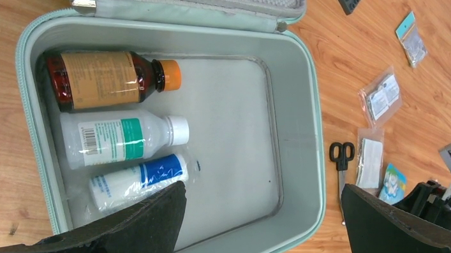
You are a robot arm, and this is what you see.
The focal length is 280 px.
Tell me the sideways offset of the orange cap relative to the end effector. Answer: left: 8 cm
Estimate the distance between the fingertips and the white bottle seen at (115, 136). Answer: around 14 cm
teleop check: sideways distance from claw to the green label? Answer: left: 11 cm
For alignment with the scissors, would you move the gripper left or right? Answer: right
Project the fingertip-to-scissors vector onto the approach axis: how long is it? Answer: around 22 cm
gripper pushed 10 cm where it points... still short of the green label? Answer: no
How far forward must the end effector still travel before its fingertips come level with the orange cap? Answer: around 14 cm
